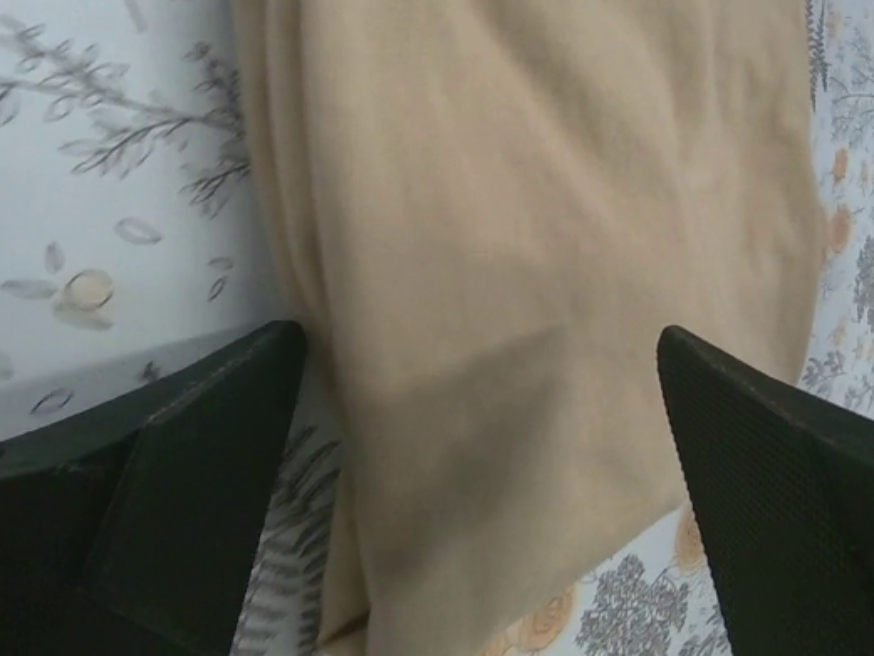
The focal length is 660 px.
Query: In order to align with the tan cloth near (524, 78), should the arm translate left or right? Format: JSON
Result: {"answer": "right"}
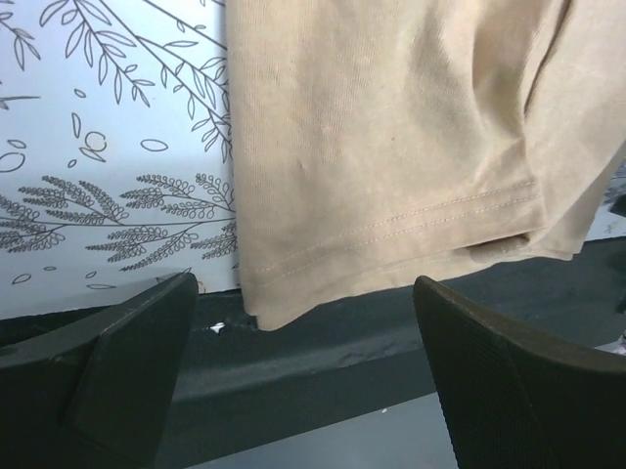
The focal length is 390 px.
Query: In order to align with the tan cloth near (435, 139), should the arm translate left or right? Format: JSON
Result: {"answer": "right"}
